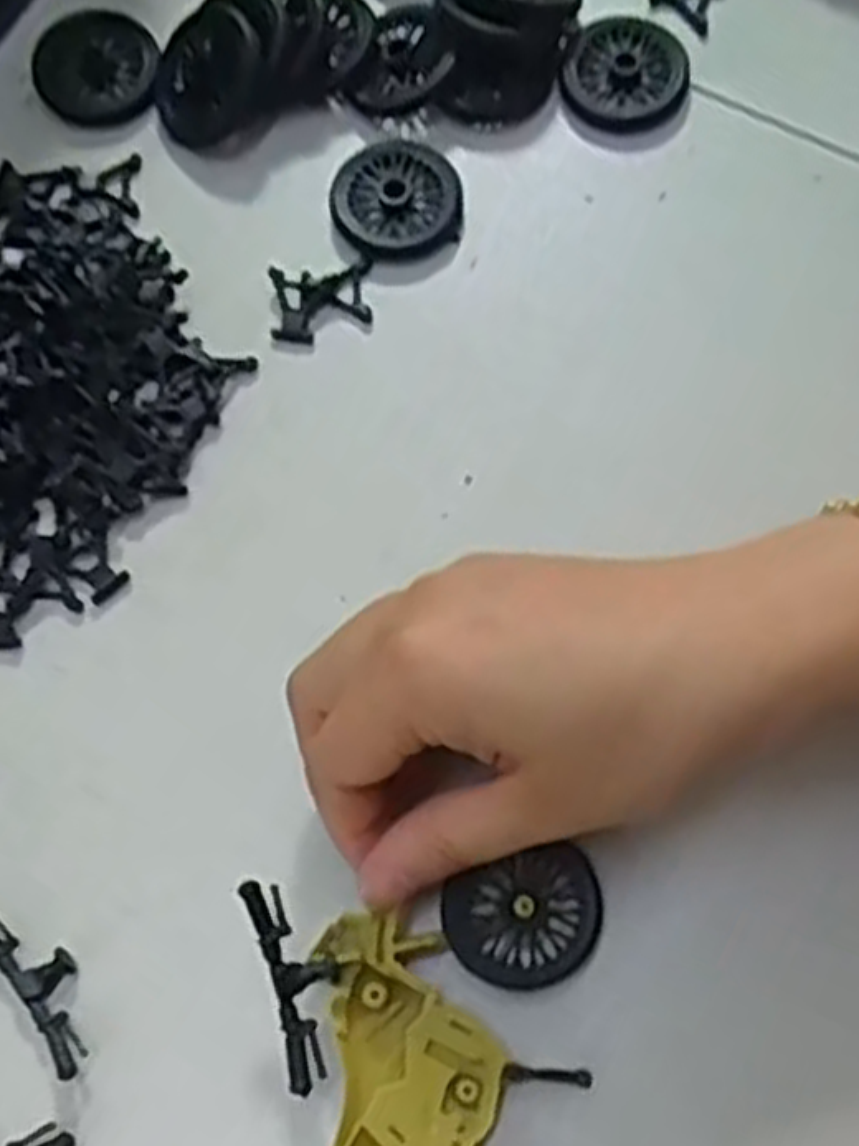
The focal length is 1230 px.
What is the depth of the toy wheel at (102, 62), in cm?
37.5
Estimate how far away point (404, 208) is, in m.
0.352
